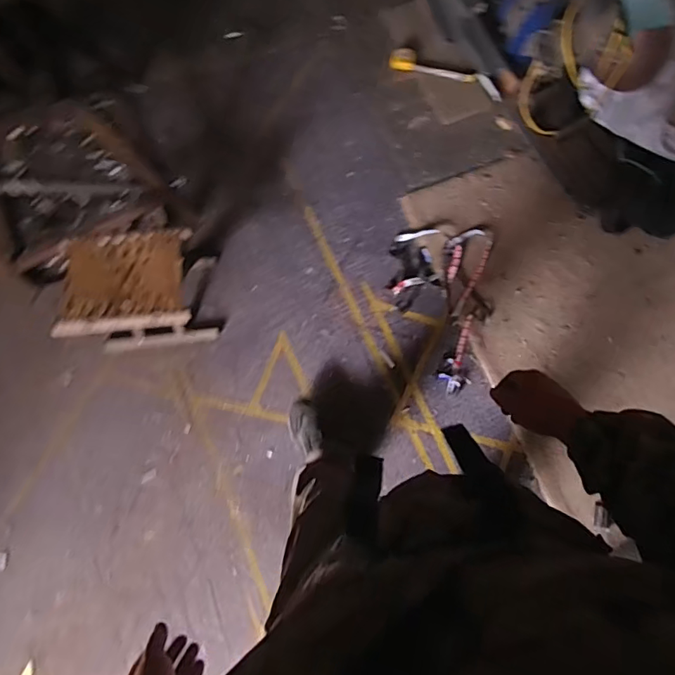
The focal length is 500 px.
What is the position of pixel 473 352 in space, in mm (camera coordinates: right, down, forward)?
(398, 38, 1427)

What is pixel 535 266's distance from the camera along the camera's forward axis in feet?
4.752

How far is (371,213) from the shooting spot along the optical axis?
149.5cm

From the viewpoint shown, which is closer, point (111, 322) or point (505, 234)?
point (111, 322)

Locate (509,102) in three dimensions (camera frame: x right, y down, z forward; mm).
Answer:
(562, -765, 1485)

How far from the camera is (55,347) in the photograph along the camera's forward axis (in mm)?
1493

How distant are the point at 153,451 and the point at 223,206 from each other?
27.99 inches

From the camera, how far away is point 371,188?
4.920 ft

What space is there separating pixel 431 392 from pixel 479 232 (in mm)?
501

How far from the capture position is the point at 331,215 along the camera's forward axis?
150.0cm

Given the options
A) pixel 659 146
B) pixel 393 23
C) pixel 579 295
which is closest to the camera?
pixel 659 146

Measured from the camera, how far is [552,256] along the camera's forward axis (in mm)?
1453

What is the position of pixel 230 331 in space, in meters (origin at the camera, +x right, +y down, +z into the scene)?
(-0.293, -0.029, 1.462)

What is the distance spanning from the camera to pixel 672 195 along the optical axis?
1381 mm

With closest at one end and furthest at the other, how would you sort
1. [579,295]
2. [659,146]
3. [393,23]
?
[659,146]
[579,295]
[393,23]

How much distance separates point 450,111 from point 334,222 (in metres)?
0.550

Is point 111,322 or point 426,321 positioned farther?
point 426,321

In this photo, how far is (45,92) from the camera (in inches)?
42.01

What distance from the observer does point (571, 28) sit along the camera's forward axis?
1100mm

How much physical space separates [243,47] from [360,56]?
404mm

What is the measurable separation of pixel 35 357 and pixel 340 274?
0.866 m

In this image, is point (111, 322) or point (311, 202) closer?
point (111, 322)

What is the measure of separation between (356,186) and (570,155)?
2.239 ft
